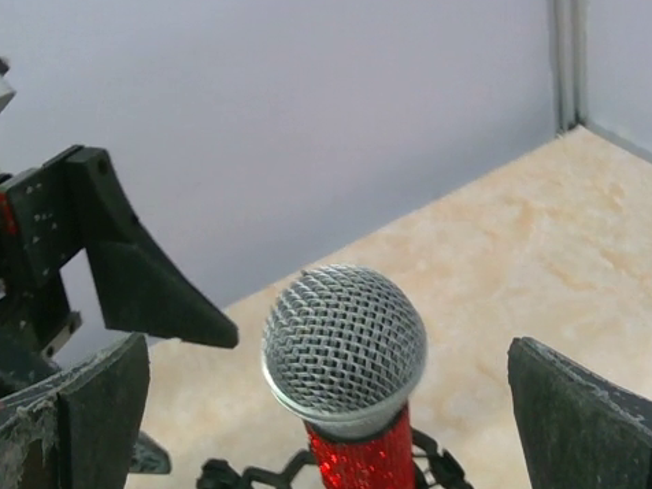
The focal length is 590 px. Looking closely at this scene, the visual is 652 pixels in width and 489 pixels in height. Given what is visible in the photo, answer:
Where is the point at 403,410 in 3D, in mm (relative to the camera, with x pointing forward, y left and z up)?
(207, -28, -59)

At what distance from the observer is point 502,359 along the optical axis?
52.3 cm

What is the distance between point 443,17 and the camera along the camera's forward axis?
665 millimetres

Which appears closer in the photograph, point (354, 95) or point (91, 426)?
point (91, 426)

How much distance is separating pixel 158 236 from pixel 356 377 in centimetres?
53.8

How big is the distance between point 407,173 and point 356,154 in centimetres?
8.2

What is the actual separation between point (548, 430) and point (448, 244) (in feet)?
1.793

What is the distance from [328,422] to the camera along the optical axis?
0.176 meters

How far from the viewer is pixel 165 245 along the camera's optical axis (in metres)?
0.678

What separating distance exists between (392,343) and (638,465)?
0.306 feet

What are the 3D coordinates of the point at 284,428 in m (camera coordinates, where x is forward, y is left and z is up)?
(0.536, 0.038, -0.168)

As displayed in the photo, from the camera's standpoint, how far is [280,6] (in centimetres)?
59.3

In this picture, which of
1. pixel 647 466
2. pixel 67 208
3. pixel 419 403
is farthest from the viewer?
pixel 419 403

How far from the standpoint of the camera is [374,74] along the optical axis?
66.9cm

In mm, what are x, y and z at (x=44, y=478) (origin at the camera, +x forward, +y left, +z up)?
(95, 45, -38)

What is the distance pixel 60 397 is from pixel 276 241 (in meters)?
0.630

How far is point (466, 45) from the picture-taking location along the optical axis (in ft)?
2.280

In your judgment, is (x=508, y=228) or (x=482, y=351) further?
(x=508, y=228)

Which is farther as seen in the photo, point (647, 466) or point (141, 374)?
point (141, 374)

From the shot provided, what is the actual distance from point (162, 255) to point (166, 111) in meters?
0.335

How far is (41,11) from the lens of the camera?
0.520 metres

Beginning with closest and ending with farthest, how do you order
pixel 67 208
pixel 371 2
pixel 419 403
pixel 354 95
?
pixel 67 208 → pixel 419 403 → pixel 371 2 → pixel 354 95

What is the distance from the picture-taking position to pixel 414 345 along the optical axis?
0.172m
